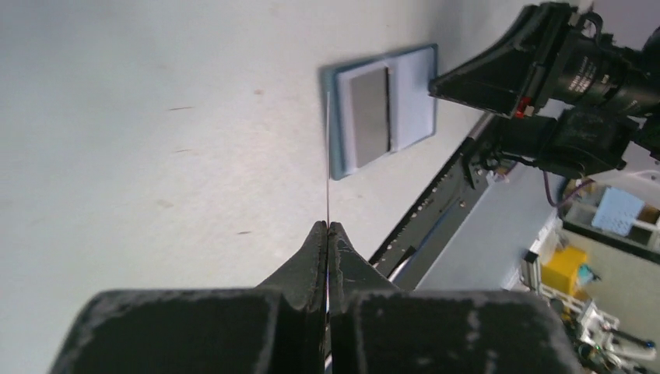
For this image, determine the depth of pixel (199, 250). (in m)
Roughly 0.263 m.

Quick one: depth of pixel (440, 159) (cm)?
Roughly 44.0 cm.

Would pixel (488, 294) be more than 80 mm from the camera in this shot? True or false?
False.

